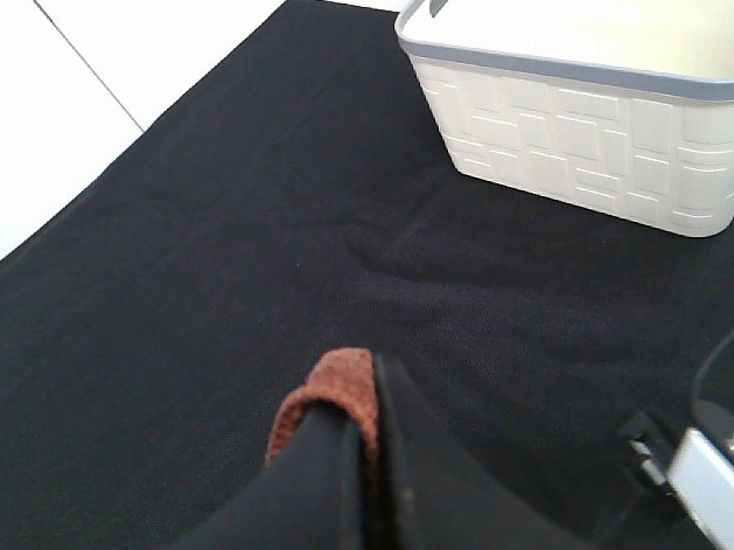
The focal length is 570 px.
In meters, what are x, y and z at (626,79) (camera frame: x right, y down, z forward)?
(0.207, -0.156, 0.459)

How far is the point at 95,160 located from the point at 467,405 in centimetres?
80.8

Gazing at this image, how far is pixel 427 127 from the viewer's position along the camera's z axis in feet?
2.61

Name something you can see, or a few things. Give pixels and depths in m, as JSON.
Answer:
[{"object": "towel", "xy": [338, 397], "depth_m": 0.097}]

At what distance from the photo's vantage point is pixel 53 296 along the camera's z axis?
2.855ft

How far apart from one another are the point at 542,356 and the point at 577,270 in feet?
0.34

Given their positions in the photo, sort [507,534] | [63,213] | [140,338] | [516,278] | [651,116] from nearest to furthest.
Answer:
[507,534] → [651,116] → [516,278] → [140,338] → [63,213]

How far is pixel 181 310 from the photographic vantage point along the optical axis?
29.99 inches

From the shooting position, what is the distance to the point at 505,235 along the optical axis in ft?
2.14

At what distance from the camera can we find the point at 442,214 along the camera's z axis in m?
0.70

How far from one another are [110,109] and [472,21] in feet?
2.16

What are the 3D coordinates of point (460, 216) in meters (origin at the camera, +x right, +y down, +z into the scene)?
(0.112, -0.070, 0.689)

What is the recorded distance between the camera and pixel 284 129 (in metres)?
0.91

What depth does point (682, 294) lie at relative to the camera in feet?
1.80

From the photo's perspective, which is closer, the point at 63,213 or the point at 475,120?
the point at 475,120

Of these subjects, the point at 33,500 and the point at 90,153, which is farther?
the point at 90,153

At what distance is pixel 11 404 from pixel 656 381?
2.525 feet

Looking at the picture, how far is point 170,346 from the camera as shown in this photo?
0.73 metres
